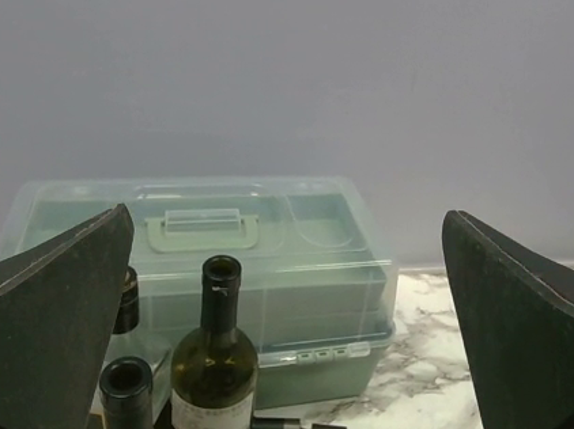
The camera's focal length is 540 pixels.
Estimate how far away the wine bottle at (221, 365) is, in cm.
43.7
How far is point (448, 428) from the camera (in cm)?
62.8
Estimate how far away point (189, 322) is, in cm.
51.9
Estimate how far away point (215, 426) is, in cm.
42.9
